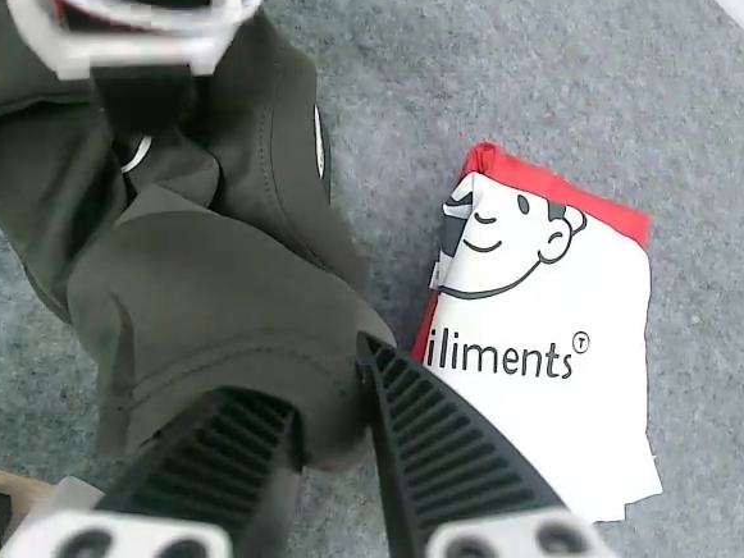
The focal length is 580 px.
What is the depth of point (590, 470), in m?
0.299
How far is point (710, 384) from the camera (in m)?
0.419
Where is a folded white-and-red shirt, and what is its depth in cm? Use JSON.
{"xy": [543, 328], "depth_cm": 29.8}
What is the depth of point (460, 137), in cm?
34.4
